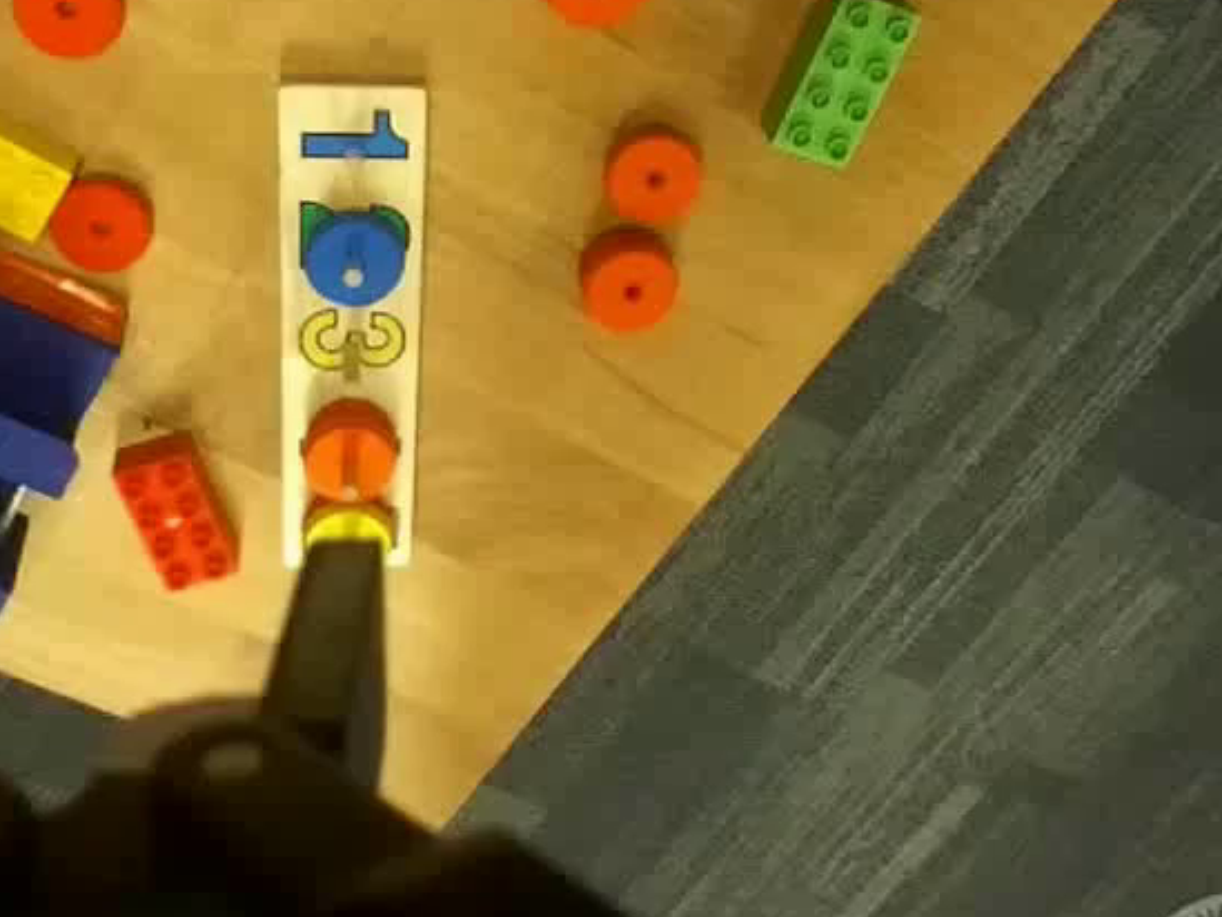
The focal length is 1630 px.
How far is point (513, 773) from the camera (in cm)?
199.4
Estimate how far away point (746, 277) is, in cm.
65.9
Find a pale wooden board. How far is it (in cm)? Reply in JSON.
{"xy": [348, 183], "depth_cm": 60.7}
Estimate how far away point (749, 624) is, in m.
1.911
